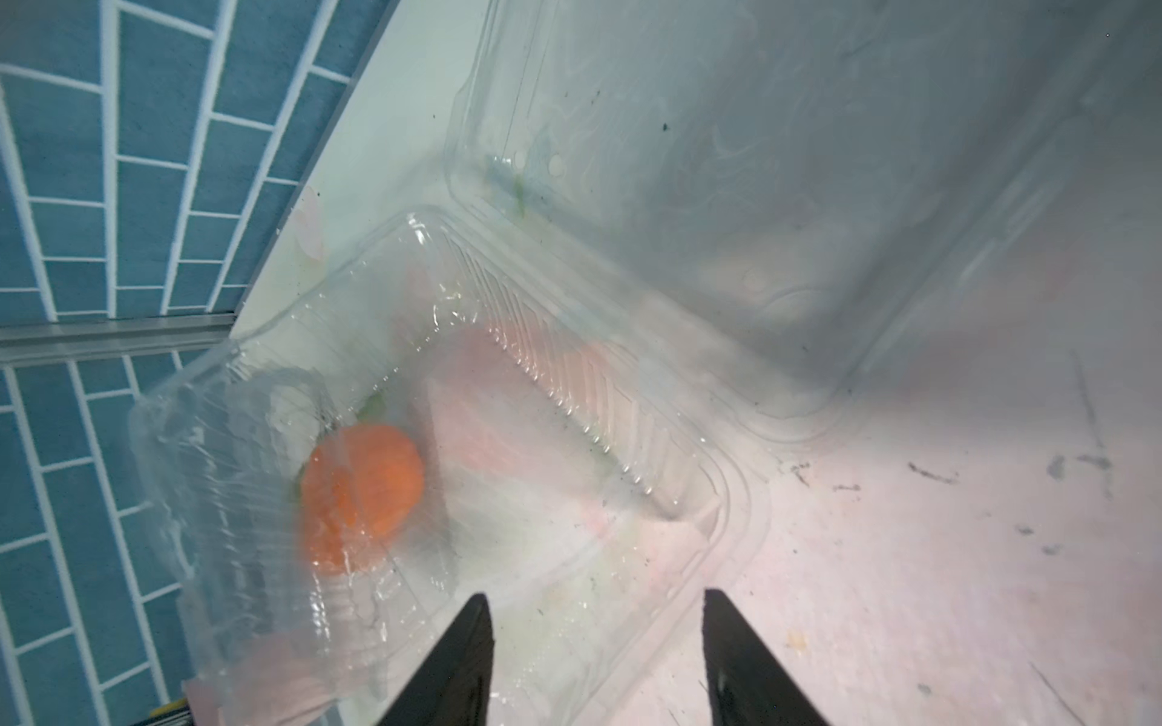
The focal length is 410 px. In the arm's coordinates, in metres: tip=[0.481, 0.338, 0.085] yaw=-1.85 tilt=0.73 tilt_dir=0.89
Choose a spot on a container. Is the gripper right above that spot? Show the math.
Container: pixel (736, 183)
Going straight down, the gripper lands at: (710, 496)
Gap right in the picture ≈ 0.002 m
Gap up in the picture ≈ 0.098 m
Picture right, in the arm's axes = (cos(yaw), sin(yaw)) = (cos(-1.85), sin(-1.85)) = (-0.276, -0.961)
Picture up, in the arm's axes = (-sin(yaw), cos(yaw)) = (0.961, -0.276)
Move = gap right * picture right + gap up * picture up = 0.002 * (-0.276, -0.961) + 0.098 * (0.961, -0.276) = (0.094, -0.029) m
Target = tip + move = (0.481, 0.338) + (0.094, -0.029) = (0.575, 0.309) m
Length of the move = sqrt(0.094^2 + (-0.029)^2) = 0.098 m
Lined up (within 0.02 m)? 0.098 >= 0.02, so no
